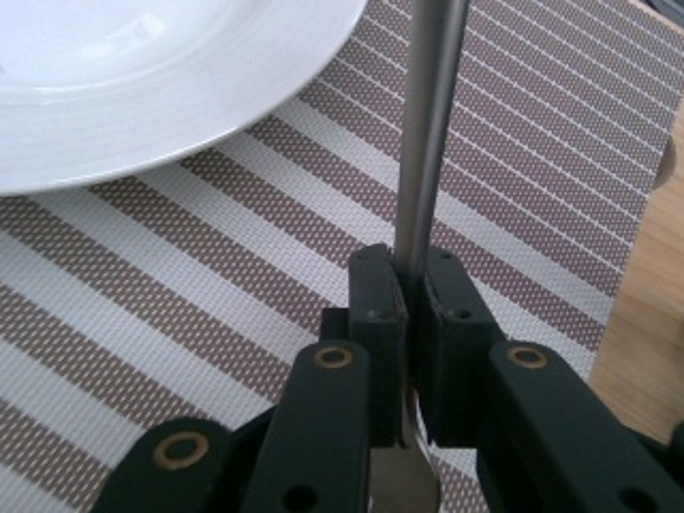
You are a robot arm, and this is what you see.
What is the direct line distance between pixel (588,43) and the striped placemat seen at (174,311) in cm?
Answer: 20 cm.
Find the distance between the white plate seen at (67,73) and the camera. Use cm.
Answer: 14 cm.
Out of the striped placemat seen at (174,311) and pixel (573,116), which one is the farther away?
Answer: Pixel (573,116).
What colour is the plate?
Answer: White
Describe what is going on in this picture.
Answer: A dark gripper is holding a slim metal utensil upright between its two jaws. Below it is a striped mat with part of a round dish resting on it. Some of a wooden surface shows at the right edge.
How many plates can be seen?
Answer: One
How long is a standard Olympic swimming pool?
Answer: 50 metres
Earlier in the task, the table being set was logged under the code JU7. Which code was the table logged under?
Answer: The table was logged under the code JU7.
